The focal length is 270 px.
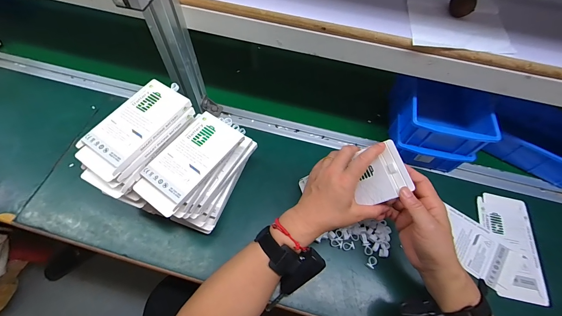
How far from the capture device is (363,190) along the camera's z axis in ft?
1.267

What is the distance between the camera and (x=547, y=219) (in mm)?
481

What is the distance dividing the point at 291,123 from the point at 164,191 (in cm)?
30.4

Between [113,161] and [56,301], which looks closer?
[113,161]

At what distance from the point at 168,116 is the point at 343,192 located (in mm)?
261

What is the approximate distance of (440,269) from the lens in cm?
33.0

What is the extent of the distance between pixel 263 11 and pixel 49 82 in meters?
0.526

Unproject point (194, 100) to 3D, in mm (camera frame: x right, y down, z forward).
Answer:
(-166, -110, 519)

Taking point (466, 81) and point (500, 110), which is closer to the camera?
point (466, 81)

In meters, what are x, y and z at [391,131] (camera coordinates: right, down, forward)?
(0.215, -0.051, 0.536)

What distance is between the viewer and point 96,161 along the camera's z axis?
1.139ft

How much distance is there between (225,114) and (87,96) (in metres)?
0.297

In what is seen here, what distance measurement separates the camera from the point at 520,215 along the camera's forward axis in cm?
48.0

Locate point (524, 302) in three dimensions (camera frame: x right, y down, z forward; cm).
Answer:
(36.5, 21.7, 41.1)

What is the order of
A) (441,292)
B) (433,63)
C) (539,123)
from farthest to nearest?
1. (539,123)
2. (433,63)
3. (441,292)

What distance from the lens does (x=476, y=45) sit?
0.358 m

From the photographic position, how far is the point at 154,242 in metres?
0.437

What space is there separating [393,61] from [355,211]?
8.68 inches

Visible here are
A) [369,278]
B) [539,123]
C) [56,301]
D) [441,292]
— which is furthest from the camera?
[56,301]

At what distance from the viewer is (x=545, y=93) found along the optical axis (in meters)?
0.381

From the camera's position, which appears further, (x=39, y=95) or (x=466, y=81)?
(x=39, y=95)

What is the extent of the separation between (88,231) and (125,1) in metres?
0.356

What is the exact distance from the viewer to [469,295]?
0.331 metres
